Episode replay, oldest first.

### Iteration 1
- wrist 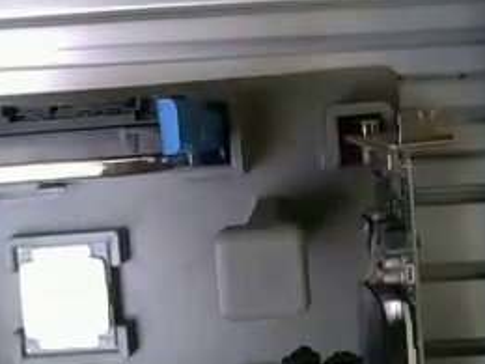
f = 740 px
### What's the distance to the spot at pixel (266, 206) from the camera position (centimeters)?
around 36.1 centimeters


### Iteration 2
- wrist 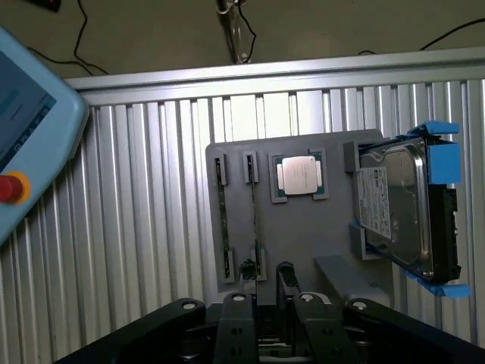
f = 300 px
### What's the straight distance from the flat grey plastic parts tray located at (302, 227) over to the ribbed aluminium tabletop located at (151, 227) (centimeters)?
around 18.1 centimeters

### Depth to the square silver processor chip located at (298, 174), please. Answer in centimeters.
around 33.5 centimeters

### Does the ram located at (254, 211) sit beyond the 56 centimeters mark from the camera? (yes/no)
no


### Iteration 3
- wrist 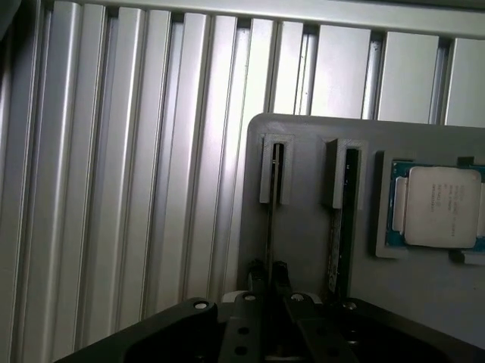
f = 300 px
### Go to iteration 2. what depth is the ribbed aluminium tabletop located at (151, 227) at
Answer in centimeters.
around 36.2 centimeters

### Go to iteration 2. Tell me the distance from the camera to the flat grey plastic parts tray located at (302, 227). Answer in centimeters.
around 34.9 centimeters

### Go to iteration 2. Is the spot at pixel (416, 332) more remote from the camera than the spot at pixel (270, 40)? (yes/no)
no

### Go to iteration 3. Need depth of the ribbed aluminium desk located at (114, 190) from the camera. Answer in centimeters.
around 18.0 centimeters

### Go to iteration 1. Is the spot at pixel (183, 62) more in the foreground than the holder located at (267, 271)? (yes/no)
no

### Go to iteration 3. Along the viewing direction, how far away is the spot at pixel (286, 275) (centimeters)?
around 13.9 centimeters

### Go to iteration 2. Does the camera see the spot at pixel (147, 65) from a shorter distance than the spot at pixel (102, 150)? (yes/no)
no

